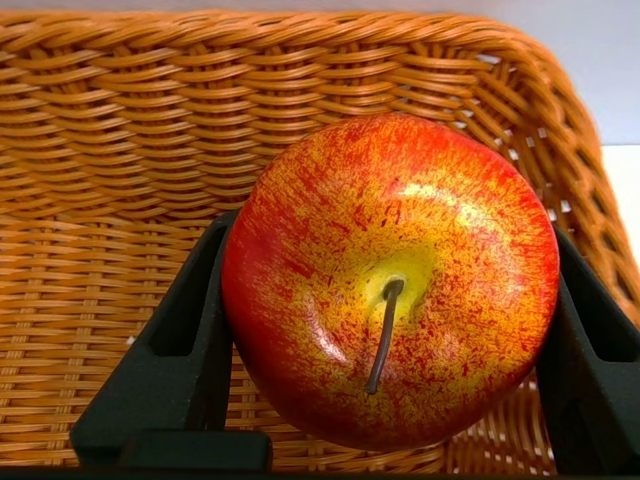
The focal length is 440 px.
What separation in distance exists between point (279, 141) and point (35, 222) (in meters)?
0.118

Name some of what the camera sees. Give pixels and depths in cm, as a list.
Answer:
- red-yellow apple (389,279): 8.5 cm

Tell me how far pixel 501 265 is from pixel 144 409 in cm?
6.9

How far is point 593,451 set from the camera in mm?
74

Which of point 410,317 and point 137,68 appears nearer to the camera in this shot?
point 410,317

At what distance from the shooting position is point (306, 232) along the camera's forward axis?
0.272 ft

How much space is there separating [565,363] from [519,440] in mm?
60

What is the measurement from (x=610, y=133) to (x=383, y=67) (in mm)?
168

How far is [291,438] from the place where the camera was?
165mm

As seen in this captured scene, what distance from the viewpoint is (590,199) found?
0.123 metres

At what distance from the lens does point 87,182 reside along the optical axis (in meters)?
0.178

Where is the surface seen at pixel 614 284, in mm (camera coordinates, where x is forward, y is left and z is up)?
(113, -79, -12)

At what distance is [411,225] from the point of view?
81 millimetres

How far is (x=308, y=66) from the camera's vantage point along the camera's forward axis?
5.58 inches

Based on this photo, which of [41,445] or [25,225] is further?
[25,225]

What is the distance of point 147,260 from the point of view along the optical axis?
0.191m

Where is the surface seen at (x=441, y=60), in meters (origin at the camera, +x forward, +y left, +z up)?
(0.144, -0.041, 0.060)

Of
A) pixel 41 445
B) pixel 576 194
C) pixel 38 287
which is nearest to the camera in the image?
pixel 576 194
